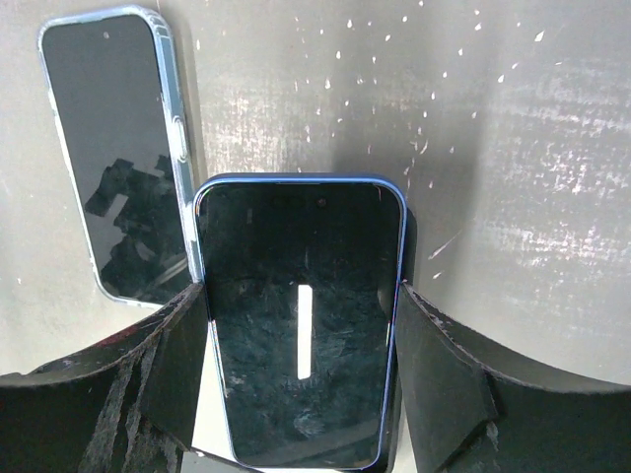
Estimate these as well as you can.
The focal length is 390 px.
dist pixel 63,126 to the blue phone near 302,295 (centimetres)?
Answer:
16.1 centimeters
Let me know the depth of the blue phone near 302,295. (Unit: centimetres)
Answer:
14.4 centimeters
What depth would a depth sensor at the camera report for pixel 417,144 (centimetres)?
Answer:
15.5 centimeters
